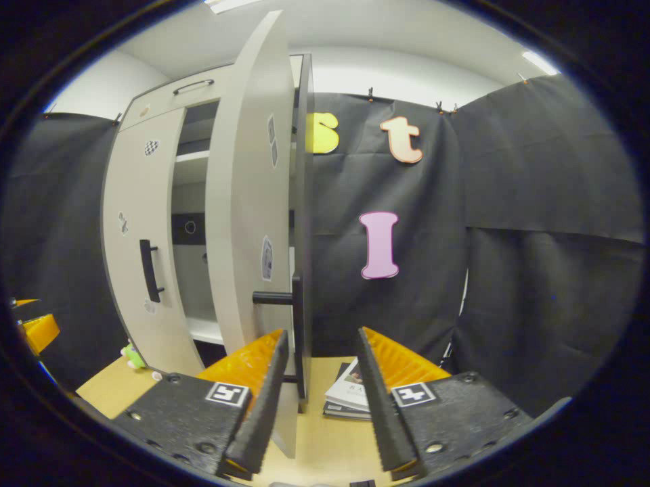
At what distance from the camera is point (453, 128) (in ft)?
2.742

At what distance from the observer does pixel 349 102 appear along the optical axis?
2.746 feet

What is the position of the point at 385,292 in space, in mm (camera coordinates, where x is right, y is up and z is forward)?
(272, -247, 918)

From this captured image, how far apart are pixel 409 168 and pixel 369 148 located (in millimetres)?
204

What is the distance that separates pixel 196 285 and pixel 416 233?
920 mm

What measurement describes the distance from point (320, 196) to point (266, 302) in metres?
0.778

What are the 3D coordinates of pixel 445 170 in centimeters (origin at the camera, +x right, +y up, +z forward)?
(57.5, 39.7, 86.8)

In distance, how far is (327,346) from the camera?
3.055ft

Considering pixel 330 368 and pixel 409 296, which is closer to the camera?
pixel 330 368

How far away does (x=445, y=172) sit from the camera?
86.8cm

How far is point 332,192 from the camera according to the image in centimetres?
87.2

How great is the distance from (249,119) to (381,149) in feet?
2.911

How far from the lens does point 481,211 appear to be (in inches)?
30.27

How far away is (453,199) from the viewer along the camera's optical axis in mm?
867

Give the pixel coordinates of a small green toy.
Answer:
(132, 355)

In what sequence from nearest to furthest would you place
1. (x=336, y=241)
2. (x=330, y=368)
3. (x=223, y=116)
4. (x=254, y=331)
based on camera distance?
(x=223, y=116) < (x=254, y=331) < (x=330, y=368) < (x=336, y=241)

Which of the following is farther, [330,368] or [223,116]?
[330,368]

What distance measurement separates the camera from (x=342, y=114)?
842 millimetres
